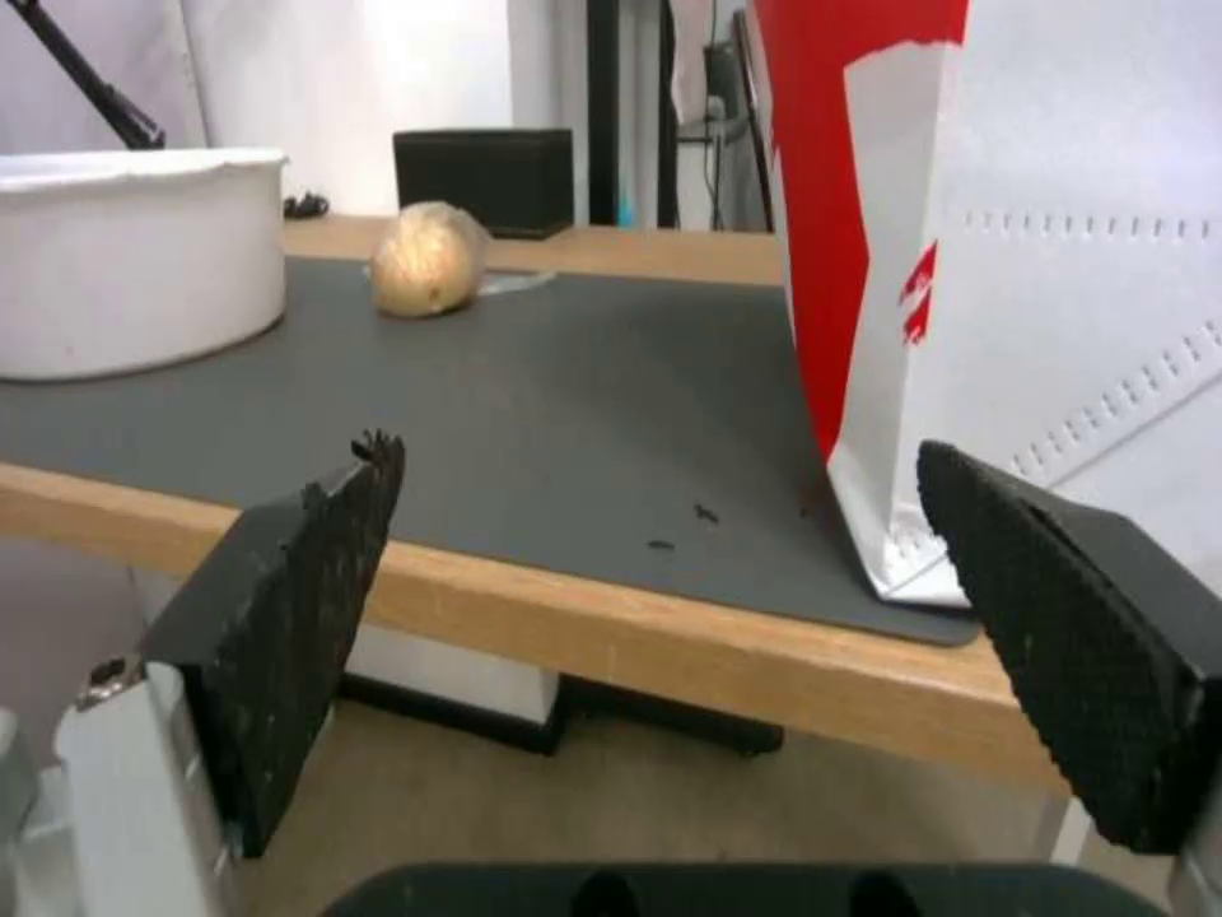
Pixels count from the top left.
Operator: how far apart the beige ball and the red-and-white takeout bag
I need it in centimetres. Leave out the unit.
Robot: 40.7
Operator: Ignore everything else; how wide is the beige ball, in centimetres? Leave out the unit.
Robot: 9.2
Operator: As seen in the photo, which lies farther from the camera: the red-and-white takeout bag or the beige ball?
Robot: beige ball
